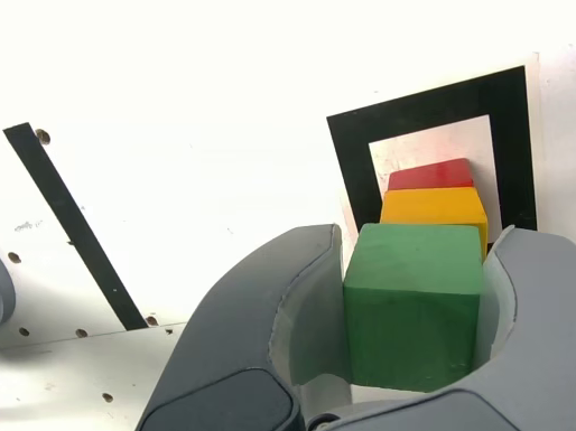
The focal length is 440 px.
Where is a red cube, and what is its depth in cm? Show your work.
Position in the image: (433, 174)
Edge pixels: (389, 178), (471, 172)
Apparent size = √((471 - 389)² + (178 - 172)²) = 82 px
Physical size ≈ 4.2 cm
Distance from the camera = focal length × physical size / apparent size = 440 × 4.2 / 82 = 22.5 cm
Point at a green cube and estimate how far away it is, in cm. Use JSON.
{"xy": [414, 309], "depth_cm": 11.2}
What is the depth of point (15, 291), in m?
0.320
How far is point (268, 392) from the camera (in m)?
0.071
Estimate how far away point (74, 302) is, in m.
0.317
